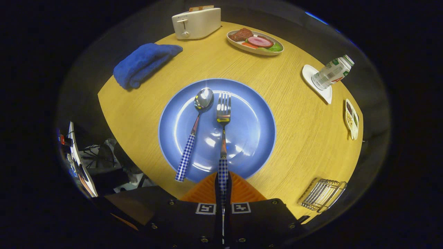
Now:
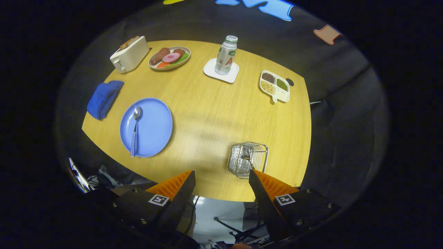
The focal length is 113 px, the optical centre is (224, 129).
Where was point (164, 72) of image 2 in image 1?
[250, 55]
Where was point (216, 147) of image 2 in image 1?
[302, 179]
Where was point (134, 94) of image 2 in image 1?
[199, 68]
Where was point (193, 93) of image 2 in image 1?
[295, 100]
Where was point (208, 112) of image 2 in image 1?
[308, 134]
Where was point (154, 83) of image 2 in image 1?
[236, 64]
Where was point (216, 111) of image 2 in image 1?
[315, 134]
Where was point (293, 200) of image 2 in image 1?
on the gripper
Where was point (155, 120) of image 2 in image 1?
[236, 123]
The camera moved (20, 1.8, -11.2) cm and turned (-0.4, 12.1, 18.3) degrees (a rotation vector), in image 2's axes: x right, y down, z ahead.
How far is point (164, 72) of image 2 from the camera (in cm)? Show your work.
Same point in image 1: (250, 55)
Lens distortion: too large to triangulate
Depth by eye ≈ 38.5 cm
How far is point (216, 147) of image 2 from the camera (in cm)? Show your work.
Same point in image 1: (302, 179)
Lens distortion: too large to triangulate
Depth by eye ≈ 34.5 cm
